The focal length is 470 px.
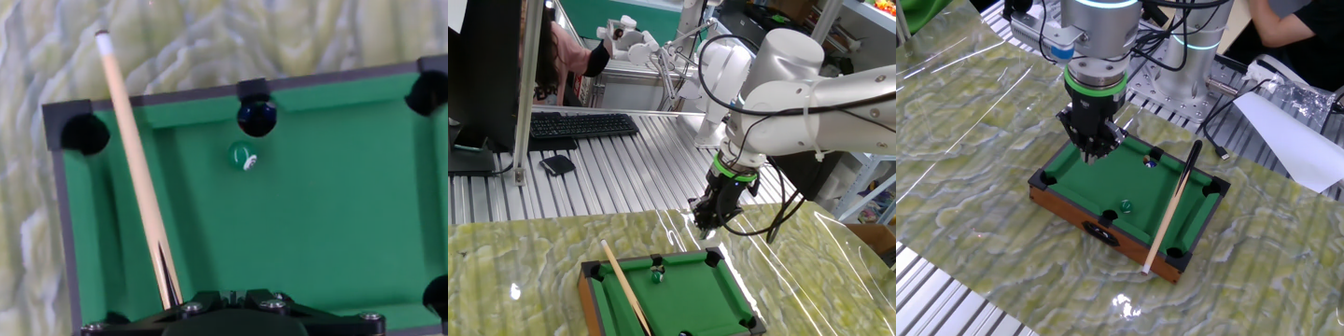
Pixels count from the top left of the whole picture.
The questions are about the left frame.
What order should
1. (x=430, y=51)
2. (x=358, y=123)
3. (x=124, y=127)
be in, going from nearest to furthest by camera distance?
(x=124, y=127) < (x=358, y=123) < (x=430, y=51)

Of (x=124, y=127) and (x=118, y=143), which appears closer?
(x=124, y=127)

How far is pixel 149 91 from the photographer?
458 mm

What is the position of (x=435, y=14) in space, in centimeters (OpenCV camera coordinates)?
(20.1, -14.6, 44.8)

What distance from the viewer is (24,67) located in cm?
46.1

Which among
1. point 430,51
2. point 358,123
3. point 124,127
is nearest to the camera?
point 124,127

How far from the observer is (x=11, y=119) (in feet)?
1.519

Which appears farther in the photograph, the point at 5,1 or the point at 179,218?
the point at 5,1

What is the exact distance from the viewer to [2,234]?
1.535 ft

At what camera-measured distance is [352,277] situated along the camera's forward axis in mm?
405

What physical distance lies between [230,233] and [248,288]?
0.051 meters

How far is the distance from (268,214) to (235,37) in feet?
0.573

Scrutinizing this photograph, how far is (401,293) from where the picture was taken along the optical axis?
0.403m

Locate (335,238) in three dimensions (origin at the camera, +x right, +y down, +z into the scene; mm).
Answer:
(97, 61, 404)

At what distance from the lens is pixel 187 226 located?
16.04 inches

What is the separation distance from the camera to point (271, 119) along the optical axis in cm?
39.9

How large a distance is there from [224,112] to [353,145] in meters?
0.113

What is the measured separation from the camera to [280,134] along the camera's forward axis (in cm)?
40.1

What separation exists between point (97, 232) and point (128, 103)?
110mm

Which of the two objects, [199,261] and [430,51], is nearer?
[199,261]

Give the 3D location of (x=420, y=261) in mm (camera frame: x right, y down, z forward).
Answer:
(169, 81, 402)

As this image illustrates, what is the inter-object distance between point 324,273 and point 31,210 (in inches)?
11.23

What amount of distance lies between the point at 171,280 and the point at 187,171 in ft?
0.301
